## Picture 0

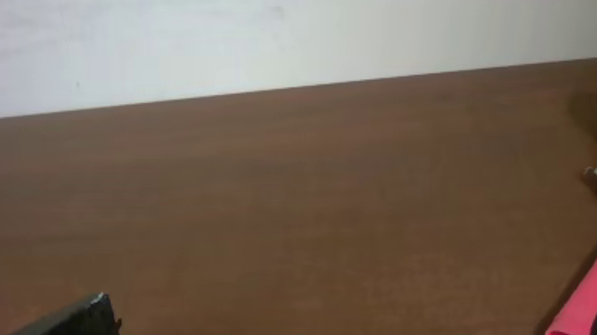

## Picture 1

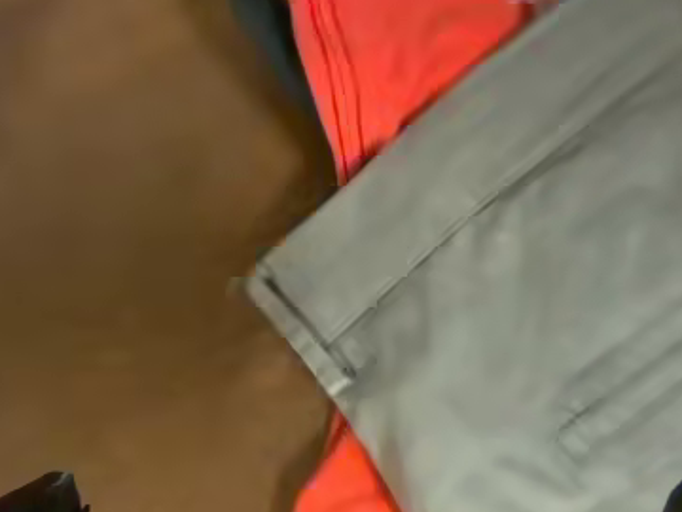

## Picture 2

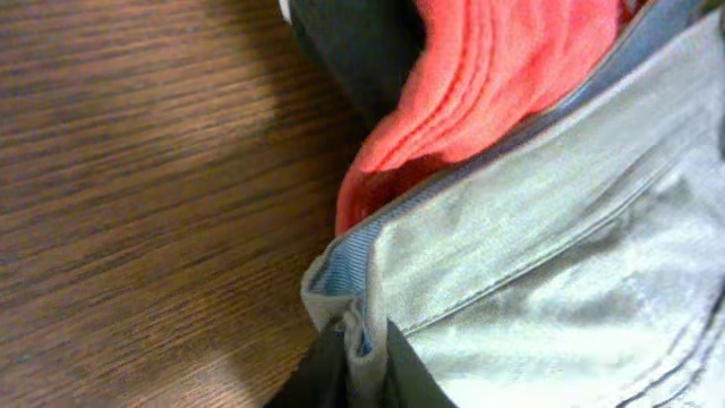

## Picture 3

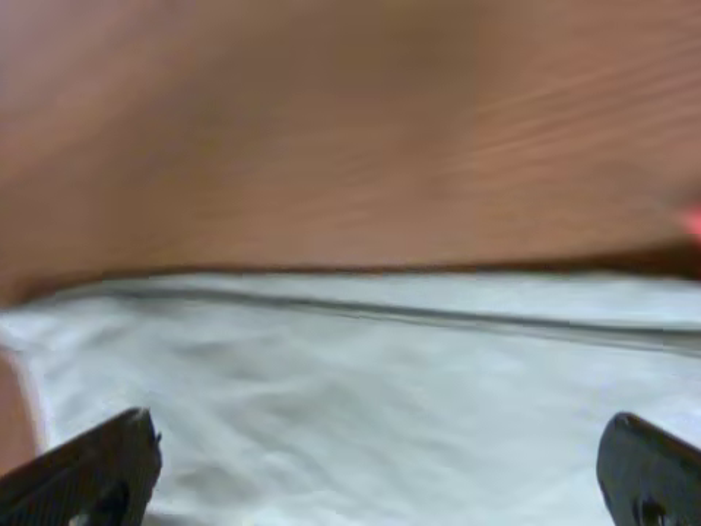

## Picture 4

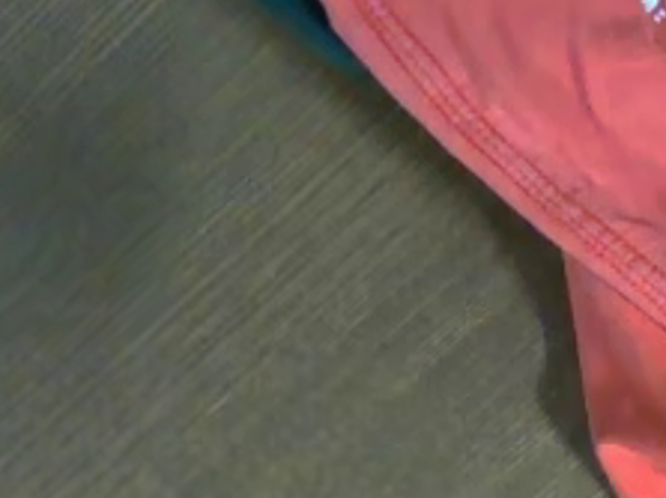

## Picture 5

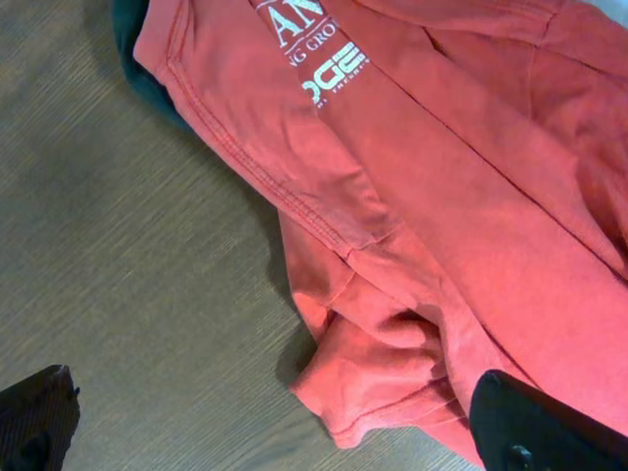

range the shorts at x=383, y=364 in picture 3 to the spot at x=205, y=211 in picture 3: 0.149m
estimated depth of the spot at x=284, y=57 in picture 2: 0.102m
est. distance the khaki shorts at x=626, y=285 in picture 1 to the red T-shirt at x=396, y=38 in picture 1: 0.108m
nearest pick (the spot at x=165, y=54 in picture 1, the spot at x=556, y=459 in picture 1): the spot at x=556, y=459 in picture 1
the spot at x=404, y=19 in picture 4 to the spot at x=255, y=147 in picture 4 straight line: 0.084m
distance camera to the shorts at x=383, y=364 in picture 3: 0.254m
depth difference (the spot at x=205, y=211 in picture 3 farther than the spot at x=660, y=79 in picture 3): 0.147m
